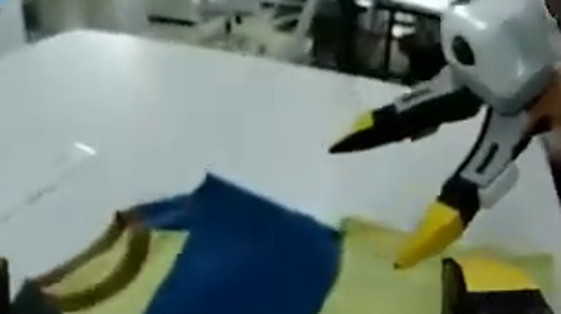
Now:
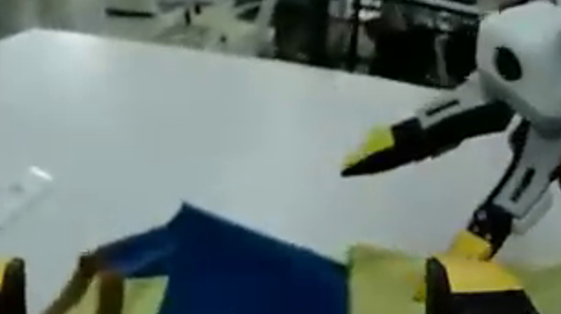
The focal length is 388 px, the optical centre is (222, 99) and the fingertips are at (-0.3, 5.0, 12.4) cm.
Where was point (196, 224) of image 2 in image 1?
[217, 191]
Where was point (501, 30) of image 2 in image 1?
[456, 20]
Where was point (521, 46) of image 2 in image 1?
[473, 33]
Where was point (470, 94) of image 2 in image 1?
[441, 83]
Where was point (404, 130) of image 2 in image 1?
[383, 114]
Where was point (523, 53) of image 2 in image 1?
[475, 40]
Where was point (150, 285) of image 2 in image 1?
[173, 237]
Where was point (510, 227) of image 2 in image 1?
[478, 199]
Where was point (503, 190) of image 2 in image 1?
[469, 164]
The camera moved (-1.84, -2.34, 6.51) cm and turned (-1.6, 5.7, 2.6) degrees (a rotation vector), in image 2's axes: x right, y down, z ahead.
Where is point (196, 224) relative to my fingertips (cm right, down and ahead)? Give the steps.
In image 1: (217, 191)
Lens distortion: small
With the camera's turn undone = (217, 191) rotated by (1.6, -5.7, -2.6) degrees = (182, 181)
Shift in y = 181 − 224 = -43 px
Pixels from centre = 181 − 99 = 82 px
Depth = (focal length × move down − pixels from centre × move ahead) ÷ shift = (388 × (-2.34) − 82 × 6.51) ÷ (-43) = (-907.92 − 533.82) ÷ (-43) = -1441.74 ÷ (-43) = 33.5 cm
Right of the camera ≈ -2.4 cm
Down from the camera ≈ 11.2 cm
From the fingertips = (right, down, depth) − fingertips = (-2.4, 11.2, 33.5) − (-0.3, 5.0, 12.4) = (-2.1, 6.2, 21.1) cm
If I closed now, would that point be between the fingertips? no
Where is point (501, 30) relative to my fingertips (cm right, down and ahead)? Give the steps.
In image 1: (456, 20)
Lens distortion: too large to triangulate
Depth ≈ 18.2 cm
Right of the camera ≈ 16.4 cm
Down from the camera ≈ -4.1 cm
From the fingertips = (right, down, depth) − fingertips = (16.4, -4.1, 18.2) − (-0.3, 5.0, 12.4) = (16.7, -9.1, 5.8) cm
If I closed now, would that point be between the fingertips? no
